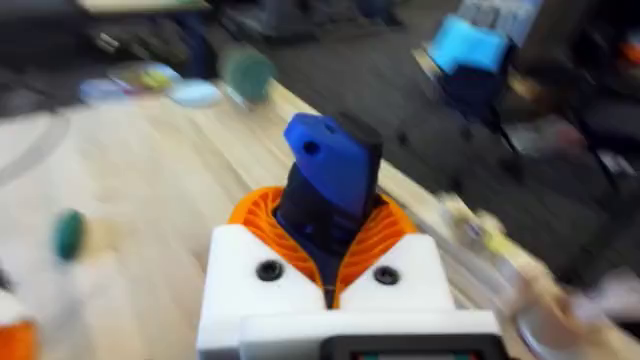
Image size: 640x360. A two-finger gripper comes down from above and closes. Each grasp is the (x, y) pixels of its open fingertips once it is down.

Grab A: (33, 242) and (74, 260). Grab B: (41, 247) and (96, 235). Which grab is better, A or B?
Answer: B

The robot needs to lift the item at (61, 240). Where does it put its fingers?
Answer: [[46, 242], [91, 233]]

